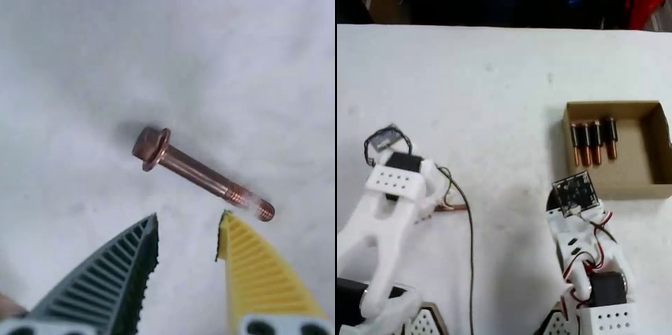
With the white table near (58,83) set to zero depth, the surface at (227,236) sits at -22 mm.
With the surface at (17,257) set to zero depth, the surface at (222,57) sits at -39 mm.
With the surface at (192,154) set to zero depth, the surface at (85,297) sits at -62 mm.
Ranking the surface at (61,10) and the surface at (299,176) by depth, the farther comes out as the surface at (299,176).
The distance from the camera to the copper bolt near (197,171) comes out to 149 mm.
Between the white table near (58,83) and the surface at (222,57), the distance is 71 mm.
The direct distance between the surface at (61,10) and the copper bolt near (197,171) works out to 88 mm.
